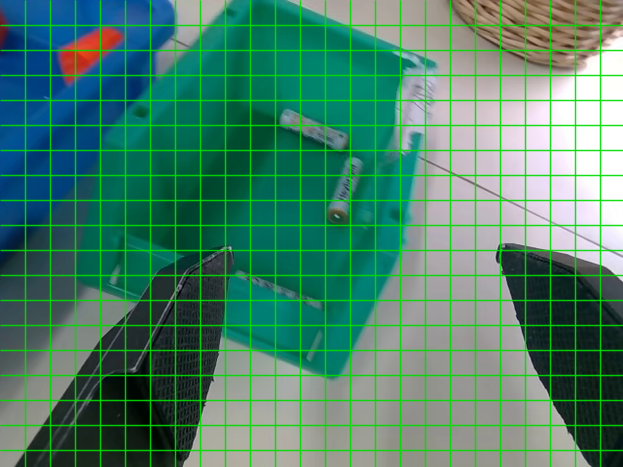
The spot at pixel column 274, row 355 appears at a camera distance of 16.8 cm.
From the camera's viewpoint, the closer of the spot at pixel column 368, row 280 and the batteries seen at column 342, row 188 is the spot at pixel column 368, row 280.
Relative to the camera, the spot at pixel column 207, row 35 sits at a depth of 20.1 cm.
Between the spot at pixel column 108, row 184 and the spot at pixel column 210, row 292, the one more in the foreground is the spot at pixel column 210, row 292.
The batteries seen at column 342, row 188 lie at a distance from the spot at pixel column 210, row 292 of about 16.6 cm.
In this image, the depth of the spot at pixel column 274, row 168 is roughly 25.6 cm.
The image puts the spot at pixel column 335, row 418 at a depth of 18.9 cm.
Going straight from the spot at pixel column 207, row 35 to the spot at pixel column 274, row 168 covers 8.8 cm.
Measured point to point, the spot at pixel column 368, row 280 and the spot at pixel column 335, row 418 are 7.6 cm apart.
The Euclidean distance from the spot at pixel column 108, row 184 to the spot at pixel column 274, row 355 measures 9.9 cm.
